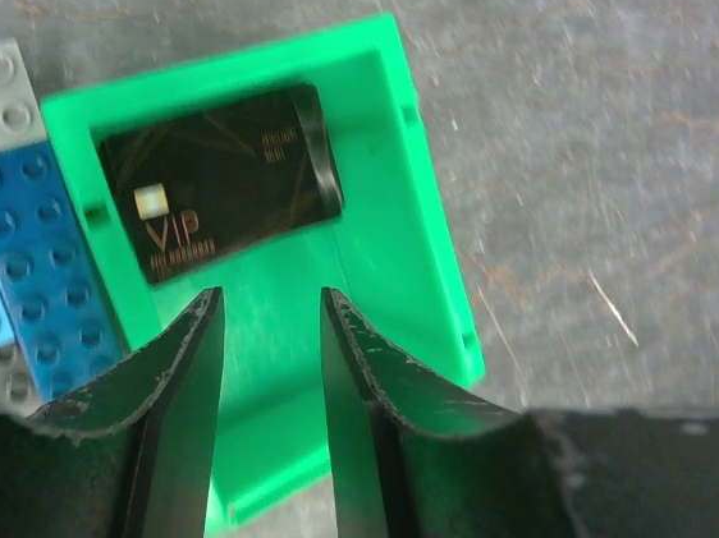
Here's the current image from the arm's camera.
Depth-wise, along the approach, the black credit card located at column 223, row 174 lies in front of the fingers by 7.2 cm.
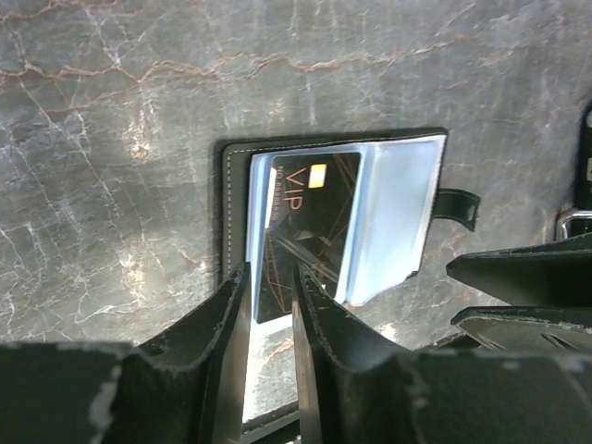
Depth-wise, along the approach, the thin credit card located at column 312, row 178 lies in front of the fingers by 5.3 cm.
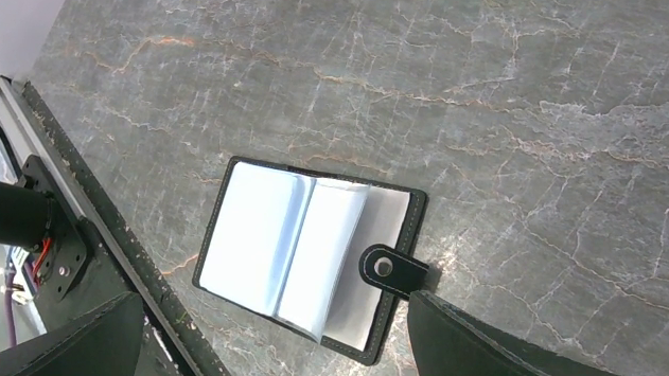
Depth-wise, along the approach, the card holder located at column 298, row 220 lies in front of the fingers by 12.1 cm.
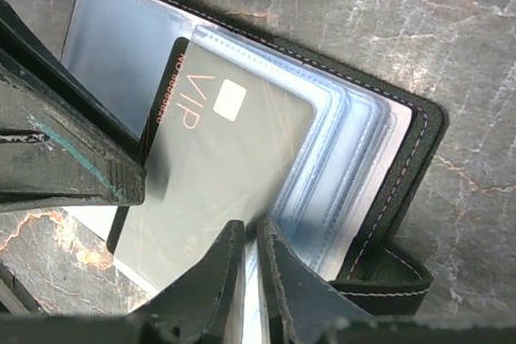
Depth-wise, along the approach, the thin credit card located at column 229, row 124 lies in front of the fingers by 2.9 cm.
